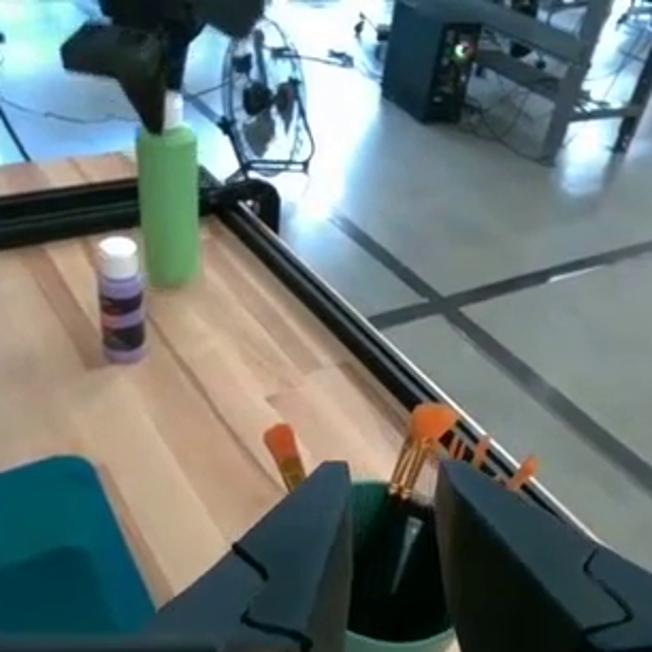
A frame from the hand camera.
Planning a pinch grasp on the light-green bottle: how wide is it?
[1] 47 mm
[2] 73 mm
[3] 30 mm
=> [1]
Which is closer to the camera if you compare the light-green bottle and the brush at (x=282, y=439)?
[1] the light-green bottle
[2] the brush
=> [2]
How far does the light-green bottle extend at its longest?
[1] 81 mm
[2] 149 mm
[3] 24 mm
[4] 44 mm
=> [2]
